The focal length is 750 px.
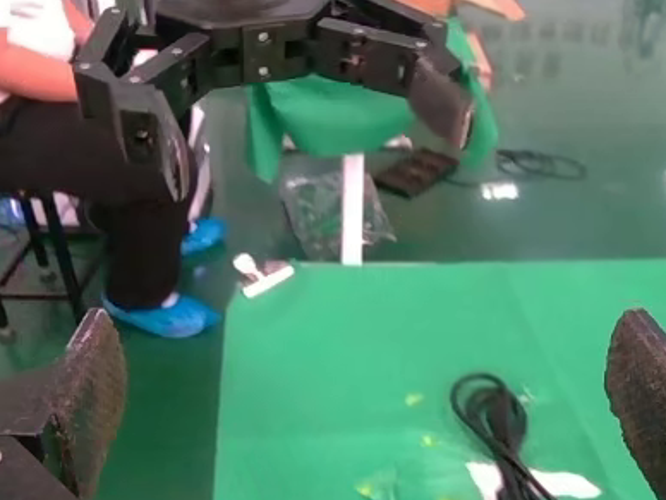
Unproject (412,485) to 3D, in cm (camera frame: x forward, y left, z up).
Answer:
(62.7, -6.7, -19.9)

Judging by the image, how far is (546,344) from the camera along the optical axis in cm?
77.9

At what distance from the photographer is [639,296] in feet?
2.824

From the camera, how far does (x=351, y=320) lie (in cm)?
81.6

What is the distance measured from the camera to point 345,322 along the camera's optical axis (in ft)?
2.676

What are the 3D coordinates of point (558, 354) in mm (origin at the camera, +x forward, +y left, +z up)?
(765, -230, -108)

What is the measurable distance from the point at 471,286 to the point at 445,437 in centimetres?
24.0

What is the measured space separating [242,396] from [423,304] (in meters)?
0.236

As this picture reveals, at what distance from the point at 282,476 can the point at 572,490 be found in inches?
9.63

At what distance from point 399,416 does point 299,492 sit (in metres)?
0.126

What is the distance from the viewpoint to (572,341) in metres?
0.786

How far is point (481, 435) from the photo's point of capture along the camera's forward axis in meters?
0.672

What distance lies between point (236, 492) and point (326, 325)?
237mm

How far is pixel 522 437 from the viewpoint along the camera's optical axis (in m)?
0.676

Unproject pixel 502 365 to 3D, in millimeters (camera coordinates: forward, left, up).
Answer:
(753, -170, -116)

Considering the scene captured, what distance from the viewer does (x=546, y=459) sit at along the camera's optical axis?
0.651 meters

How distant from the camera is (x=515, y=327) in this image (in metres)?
0.806

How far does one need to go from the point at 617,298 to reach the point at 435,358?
0.785 ft
